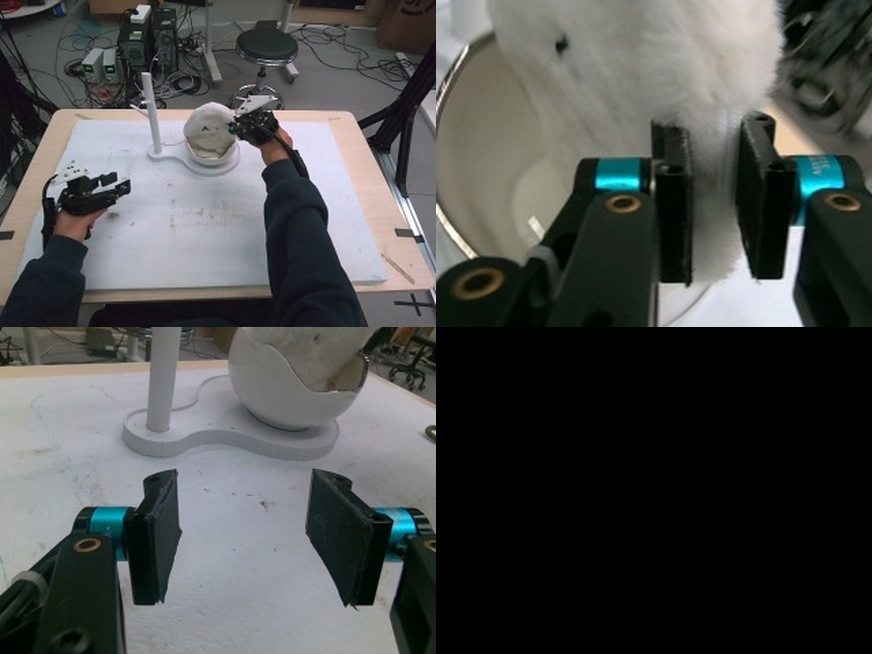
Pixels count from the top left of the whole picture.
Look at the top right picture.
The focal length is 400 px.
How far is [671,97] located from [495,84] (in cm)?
11.1

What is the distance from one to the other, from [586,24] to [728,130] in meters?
0.056

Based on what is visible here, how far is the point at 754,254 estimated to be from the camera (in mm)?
91

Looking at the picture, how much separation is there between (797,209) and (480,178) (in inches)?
6.15

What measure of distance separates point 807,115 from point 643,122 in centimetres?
142.6

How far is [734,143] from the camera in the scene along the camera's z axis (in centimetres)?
10.7

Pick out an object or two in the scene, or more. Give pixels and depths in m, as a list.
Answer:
- bowl [462, 221]: 0.159 m

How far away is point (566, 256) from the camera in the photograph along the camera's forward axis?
0.076 m

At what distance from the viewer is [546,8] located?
13.2cm

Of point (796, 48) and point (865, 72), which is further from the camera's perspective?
point (865, 72)

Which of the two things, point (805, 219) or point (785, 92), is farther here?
point (785, 92)

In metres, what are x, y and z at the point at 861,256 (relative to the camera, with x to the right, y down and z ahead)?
(0.032, 0.014, 0.058)

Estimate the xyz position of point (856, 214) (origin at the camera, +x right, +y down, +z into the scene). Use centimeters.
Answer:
(3.6, 0.9, 6.8)

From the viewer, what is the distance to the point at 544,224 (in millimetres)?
220

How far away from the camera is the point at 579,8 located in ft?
0.401

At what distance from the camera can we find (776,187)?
83 millimetres

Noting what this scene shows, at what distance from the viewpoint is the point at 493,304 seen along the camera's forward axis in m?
0.055

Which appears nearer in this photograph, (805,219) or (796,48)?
(805,219)
